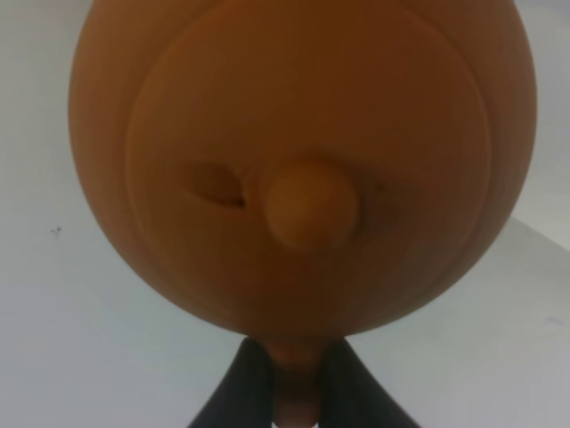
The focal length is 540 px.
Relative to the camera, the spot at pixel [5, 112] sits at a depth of 19.7cm.
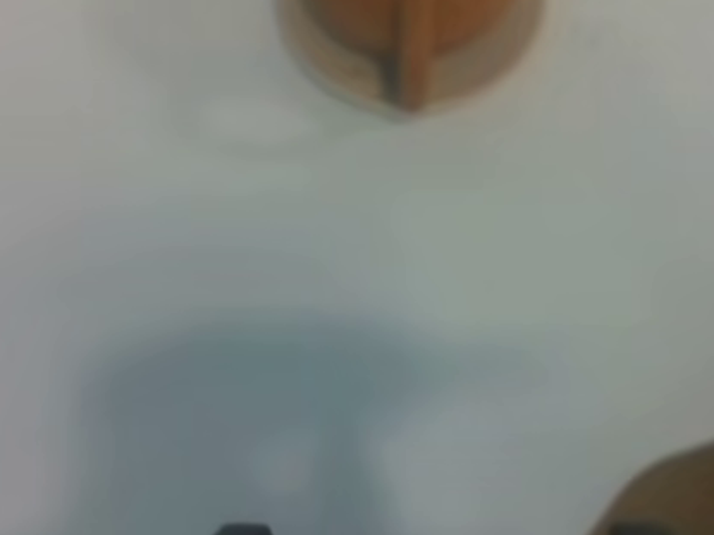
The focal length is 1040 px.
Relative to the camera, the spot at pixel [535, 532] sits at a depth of 34.2cm.
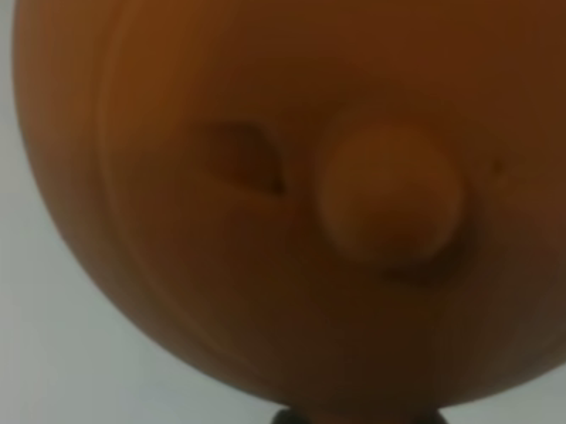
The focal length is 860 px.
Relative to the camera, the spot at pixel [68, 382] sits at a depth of 23.0cm.
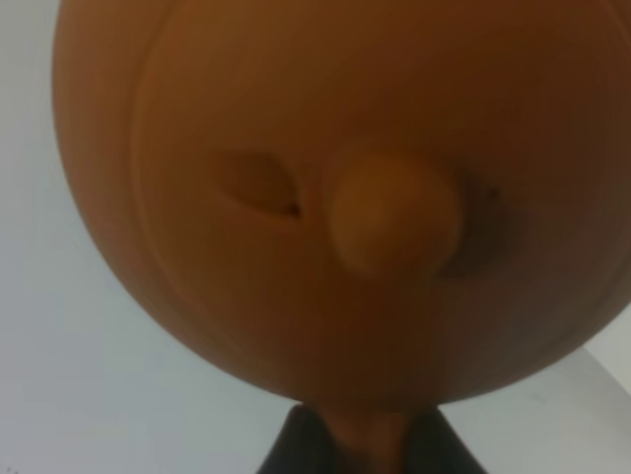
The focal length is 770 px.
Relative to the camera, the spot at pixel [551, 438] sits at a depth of 37.8cm.
